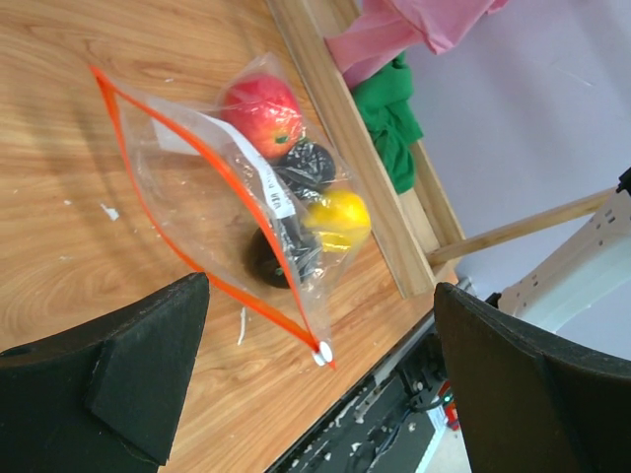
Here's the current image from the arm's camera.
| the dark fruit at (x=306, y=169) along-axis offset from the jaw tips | 23cm |
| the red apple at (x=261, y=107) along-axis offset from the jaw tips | 23cm |
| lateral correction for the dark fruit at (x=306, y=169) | left |
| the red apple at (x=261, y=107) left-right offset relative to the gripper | left by 6cm |
